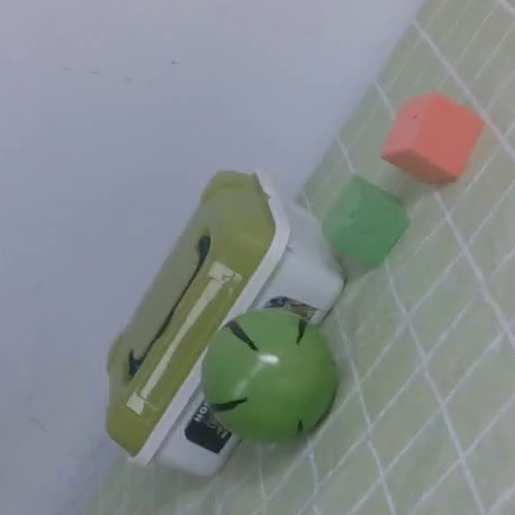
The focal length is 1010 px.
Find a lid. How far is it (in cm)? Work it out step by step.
Pixel: (227, 250)
Edge pixels: (114, 438), (265, 185)
Apparent size = √((265 - 114)² + (438 - 185)²) = 295 px
Real size ≈ 19.5 cm
Distance from the camera = focal length × real size / apparent size = 1010 × 19.5 / 295 = 66.8 cm
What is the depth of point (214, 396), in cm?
56.9
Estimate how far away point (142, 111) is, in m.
0.769
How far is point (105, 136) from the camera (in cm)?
77.5
